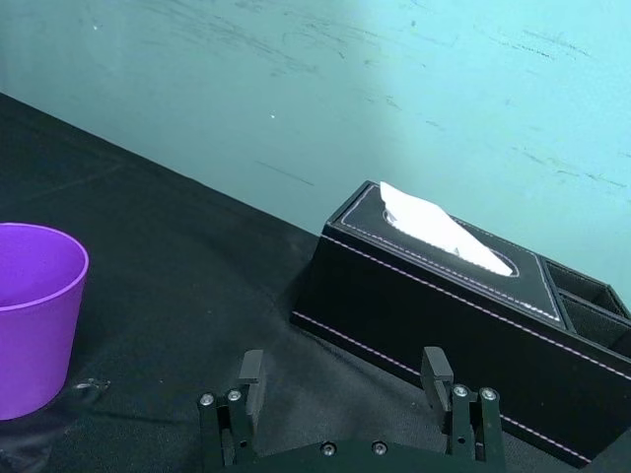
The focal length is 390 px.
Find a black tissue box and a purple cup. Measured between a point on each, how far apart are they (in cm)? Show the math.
Black tissue box: at (539, 334), depth ~ 24.6 cm
Purple cup: at (42, 260), depth ~ 20.3 cm
Difference in the image plane ~ 29.0 cm
Depth difference = 24.6 - 20.3 = 4.3 cm
Total distance = sqrt(difference in the image plane**2 + depth difference**2) = sqrt(29.0**2 + 4.3**2) = 29.3 cm
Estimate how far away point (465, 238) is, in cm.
29.4
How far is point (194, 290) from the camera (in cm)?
31.0
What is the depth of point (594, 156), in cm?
54.3
